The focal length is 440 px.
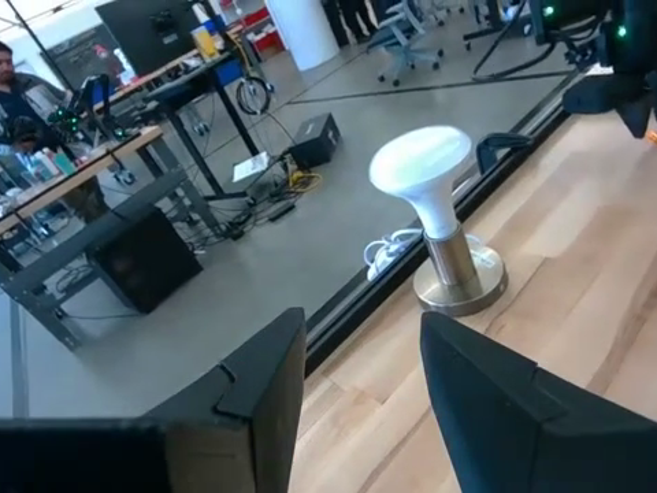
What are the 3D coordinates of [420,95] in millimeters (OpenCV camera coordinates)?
(751, -1231, 3623)

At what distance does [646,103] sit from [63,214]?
122.81 inches

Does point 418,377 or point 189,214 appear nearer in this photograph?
point 418,377

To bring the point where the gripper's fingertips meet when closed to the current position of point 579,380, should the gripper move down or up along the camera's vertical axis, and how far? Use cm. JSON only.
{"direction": "down", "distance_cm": 8.5}

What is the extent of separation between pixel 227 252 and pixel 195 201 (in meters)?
0.421

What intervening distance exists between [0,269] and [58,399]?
0.782 metres

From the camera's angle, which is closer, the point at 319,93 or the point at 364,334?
the point at 364,334

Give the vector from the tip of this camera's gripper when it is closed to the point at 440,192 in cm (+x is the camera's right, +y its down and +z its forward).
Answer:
(8.9, -6.8, 28.2)

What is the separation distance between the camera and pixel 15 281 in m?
2.421

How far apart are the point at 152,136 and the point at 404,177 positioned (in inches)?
101.73

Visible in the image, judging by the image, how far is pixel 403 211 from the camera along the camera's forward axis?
92.80 inches

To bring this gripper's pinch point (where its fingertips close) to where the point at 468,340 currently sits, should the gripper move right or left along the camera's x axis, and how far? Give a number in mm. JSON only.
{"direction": "right", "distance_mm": 19}

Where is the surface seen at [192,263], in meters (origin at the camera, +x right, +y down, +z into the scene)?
(-0.845, 0.106, 2.736)

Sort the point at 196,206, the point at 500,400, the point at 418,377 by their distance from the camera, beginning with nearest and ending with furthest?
the point at 500,400
the point at 418,377
the point at 196,206

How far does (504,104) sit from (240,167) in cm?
198.5

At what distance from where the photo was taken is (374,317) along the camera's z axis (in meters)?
0.505

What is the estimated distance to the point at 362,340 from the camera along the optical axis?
48.3 cm

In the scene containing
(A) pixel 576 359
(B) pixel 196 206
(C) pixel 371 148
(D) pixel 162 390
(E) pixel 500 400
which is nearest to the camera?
(E) pixel 500 400

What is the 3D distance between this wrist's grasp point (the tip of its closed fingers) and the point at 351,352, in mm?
379

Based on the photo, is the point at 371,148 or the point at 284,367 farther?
the point at 371,148

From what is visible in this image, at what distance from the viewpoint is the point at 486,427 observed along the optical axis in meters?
0.073

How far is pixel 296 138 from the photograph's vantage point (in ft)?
11.203

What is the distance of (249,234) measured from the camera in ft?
9.498

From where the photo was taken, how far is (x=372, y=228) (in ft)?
7.732

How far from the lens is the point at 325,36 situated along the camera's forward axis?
213.69 inches

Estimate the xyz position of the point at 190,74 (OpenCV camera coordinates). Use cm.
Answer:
(-90.5, -112.9, 290.0)

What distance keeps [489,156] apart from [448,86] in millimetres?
3141
